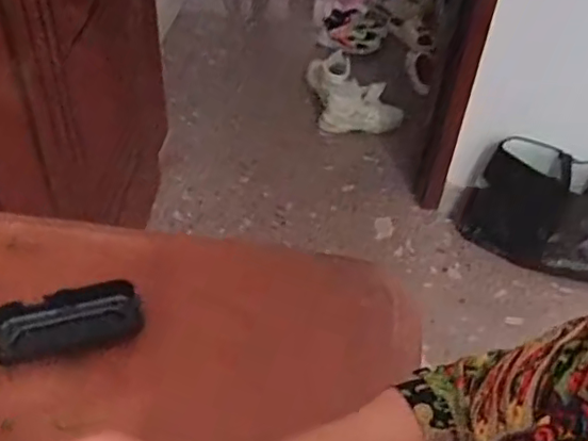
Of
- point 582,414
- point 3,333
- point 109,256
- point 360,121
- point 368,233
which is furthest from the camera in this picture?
point 360,121

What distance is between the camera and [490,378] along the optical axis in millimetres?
367

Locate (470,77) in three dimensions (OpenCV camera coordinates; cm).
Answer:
(43.0, -34.9, 153.2)

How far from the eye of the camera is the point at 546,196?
1.423 metres

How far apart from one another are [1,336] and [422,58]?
189.7cm

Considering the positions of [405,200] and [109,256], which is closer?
[109,256]

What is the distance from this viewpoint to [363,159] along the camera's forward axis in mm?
1809

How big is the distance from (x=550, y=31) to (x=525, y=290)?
2.006 ft

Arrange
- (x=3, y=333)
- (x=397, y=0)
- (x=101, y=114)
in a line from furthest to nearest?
(x=397, y=0)
(x=101, y=114)
(x=3, y=333)

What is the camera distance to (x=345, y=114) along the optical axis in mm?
1904

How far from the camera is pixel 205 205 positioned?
5.524ft

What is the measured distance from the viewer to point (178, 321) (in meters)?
0.507

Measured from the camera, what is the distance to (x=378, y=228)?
5.344 ft

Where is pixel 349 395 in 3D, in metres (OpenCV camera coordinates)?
(0.048, 0.152, 0.545)

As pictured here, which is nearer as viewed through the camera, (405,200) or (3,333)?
(3,333)

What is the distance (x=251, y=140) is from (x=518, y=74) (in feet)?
2.570

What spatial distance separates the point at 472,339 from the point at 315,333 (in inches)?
38.00

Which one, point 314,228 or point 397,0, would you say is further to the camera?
point 397,0

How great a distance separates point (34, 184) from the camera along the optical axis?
949 millimetres

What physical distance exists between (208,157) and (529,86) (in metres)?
0.844

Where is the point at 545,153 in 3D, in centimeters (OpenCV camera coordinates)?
(57.7, -15.3, 143.6)

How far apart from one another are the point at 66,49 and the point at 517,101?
0.959 m

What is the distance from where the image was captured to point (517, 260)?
150.9 centimetres
